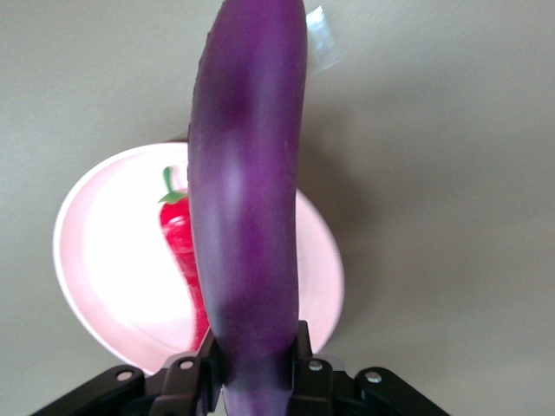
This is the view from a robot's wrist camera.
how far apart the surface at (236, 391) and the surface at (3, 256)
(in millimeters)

251 mm

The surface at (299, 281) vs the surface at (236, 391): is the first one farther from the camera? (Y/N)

Y

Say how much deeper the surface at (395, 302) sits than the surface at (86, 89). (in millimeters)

43 mm

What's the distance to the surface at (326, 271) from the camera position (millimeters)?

226 mm

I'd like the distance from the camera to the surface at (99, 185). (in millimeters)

209 mm

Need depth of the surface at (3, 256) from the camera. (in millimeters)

268 mm

